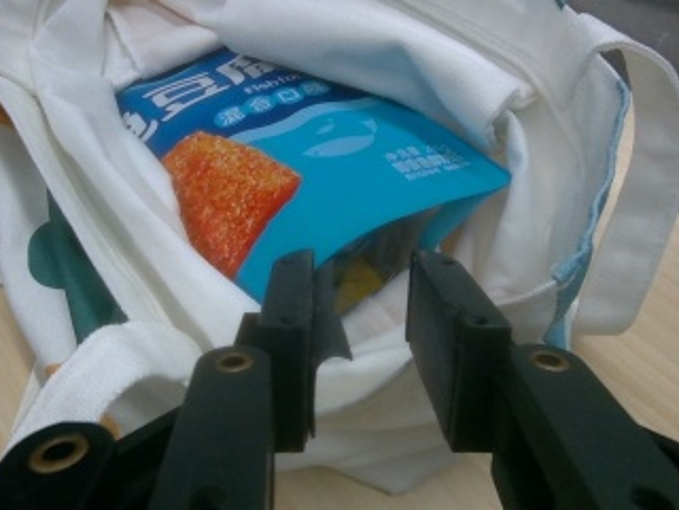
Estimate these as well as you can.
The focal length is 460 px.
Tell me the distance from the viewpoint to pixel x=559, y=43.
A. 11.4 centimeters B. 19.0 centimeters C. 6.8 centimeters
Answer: B
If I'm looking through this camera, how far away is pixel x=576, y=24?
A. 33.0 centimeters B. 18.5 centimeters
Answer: B
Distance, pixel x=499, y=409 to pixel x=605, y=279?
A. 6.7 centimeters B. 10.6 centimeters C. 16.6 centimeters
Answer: C
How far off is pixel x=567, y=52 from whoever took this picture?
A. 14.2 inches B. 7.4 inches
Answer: B
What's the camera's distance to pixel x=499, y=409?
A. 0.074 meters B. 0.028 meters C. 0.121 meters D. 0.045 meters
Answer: A
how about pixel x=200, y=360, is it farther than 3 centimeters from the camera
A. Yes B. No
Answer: A
